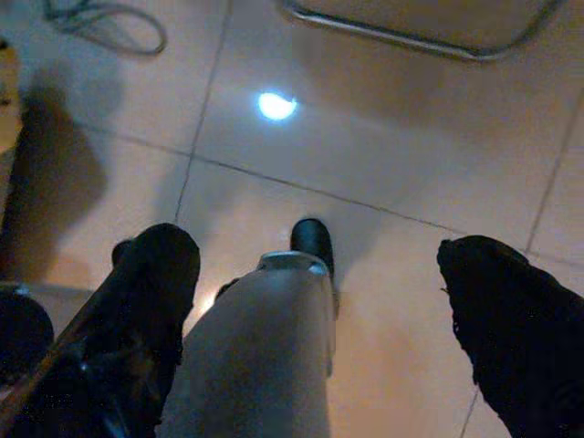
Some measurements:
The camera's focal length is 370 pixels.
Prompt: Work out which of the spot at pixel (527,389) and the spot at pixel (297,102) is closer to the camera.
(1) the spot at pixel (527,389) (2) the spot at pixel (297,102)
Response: 1

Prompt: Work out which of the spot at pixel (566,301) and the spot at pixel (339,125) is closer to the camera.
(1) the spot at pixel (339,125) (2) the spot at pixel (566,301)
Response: 2

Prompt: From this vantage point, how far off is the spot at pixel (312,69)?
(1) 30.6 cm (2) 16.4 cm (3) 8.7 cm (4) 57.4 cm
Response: 4

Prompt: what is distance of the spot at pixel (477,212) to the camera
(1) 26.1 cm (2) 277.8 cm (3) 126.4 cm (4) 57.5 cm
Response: 4

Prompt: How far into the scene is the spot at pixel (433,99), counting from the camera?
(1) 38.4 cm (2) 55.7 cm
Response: 2

